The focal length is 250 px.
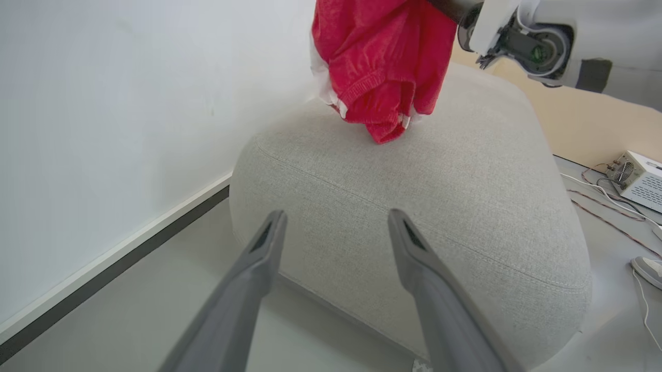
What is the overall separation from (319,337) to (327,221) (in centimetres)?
28.9

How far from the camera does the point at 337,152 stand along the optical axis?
1.240 feet

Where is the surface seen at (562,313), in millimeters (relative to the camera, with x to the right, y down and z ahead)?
(281, 141, 293)

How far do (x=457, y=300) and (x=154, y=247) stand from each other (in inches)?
26.96

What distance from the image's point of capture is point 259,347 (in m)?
0.465

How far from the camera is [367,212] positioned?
0.339m

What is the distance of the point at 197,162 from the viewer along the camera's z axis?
600 millimetres

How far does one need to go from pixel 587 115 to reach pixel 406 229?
1.745m

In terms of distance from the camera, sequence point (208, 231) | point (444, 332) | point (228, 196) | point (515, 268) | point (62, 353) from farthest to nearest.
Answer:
point (228, 196) → point (208, 231) → point (62, 353) → point (515, 268) → point (444, 332)

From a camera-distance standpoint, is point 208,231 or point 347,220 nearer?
point 347,220

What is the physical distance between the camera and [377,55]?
316 mm

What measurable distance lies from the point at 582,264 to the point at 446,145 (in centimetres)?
24.2

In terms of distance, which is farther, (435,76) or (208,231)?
(208,231)

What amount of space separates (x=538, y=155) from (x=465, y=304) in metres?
0.525

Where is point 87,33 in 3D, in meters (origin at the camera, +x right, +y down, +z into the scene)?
(-0.334, -0.226, 0.319)

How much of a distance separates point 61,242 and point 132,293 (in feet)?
0.544

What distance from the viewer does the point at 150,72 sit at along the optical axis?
41.8cm

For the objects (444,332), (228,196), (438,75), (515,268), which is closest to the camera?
(444,332)

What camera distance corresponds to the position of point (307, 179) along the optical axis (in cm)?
36.2

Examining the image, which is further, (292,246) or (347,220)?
(292,246)

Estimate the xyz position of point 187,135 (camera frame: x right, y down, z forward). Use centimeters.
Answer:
(-31.4, -13.6, 54.1)

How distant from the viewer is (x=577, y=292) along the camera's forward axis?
0.295 meters

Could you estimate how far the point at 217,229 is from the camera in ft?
2.163
